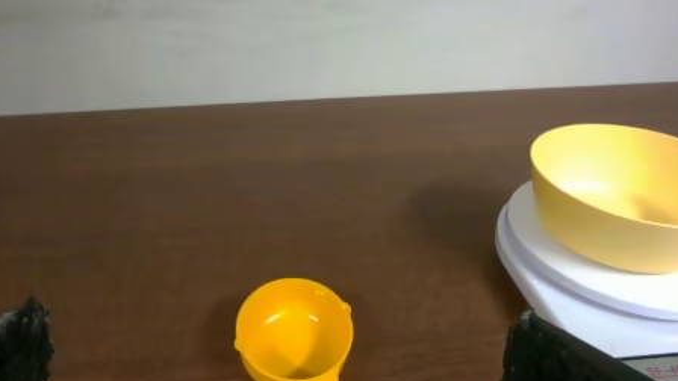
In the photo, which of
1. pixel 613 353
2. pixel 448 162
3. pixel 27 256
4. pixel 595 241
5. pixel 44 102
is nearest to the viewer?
pixel 613 353

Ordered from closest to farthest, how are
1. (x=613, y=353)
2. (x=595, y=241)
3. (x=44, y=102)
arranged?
(x=613, y=353), (x=595, y=241), (x=44, y=102)

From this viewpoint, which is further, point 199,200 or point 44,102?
point 44,102

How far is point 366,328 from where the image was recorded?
0.32 m

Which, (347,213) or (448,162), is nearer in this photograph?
(347,213)

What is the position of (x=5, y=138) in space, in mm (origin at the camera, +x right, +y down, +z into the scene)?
(-379, -59, 516)

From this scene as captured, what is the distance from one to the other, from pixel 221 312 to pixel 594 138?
0.957 ft

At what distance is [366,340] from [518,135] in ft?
1.09

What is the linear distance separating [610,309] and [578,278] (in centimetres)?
2.3

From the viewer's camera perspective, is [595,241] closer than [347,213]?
Yes

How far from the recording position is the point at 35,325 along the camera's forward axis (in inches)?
3.39

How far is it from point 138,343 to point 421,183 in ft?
0.91

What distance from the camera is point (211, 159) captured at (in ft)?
1.61

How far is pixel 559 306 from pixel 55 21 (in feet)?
1.87

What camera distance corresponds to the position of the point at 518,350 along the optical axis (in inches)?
4.07

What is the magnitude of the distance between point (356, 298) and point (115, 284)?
170 millimetres

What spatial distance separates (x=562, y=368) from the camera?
87 mm

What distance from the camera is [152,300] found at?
1.082ft

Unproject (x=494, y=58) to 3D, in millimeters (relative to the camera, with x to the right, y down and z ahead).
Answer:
(194, -168, 636)

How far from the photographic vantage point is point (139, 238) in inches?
15.06

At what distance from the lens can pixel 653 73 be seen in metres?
0.68

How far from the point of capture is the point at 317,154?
50.5 cm

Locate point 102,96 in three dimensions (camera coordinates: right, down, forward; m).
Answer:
(-0.297, -0.118, 0.582)
